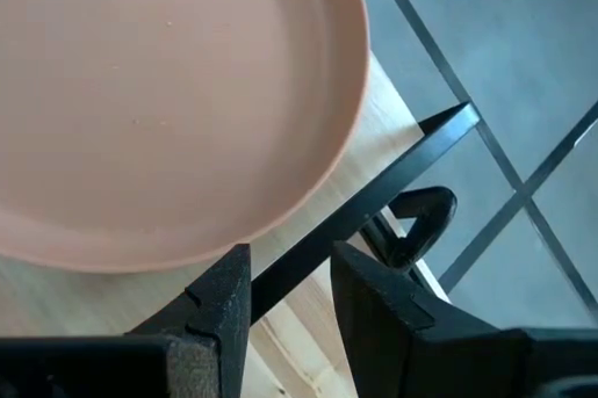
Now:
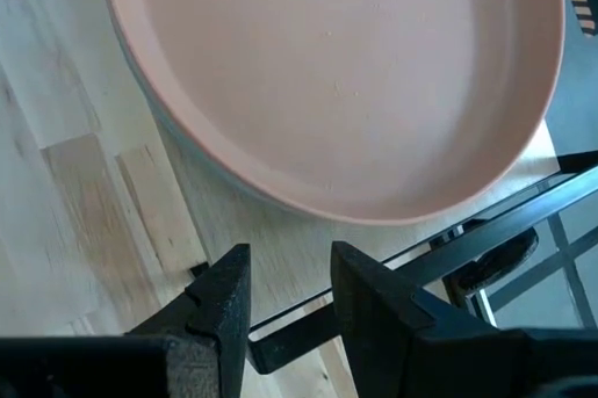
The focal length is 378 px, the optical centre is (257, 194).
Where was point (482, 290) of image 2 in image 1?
[418, 263]
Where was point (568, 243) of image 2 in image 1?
[521, 183]
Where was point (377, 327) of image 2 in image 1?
on the gripper
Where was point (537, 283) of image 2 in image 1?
[503, 228]
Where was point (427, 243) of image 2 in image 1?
[298, 246]
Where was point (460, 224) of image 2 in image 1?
[327, 218]
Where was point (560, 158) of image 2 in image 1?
[420, 124]
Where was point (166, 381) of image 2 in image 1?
on the gripper
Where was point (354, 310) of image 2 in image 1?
on the gripper
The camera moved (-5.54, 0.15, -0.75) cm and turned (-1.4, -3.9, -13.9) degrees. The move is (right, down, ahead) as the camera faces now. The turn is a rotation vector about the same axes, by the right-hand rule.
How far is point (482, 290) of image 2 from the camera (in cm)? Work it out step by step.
In image 1: (418, 263)
Lens distortion: small
With the camera's turn undone = (418, 263) rotated by (1.4, 3.9, 13.9) degrees = (427, 296)
Shift in x = 427 - 482 = -55 px
Pixels from centre = 427 - 257 = 170 px
Depth = (focal length * move right - pixels from centre * move ahead) / shift = (378 * (-5.54) - 170 * (-0.75)) / (-55) = (-2094.12 - (-127.5)) / (-55) = -1966.62 / (-55) = 35.8 cm
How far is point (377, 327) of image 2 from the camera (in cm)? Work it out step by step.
In image 1: it moves with the camera, so can't triangulate
Depth by eye ~ 7.3 cm
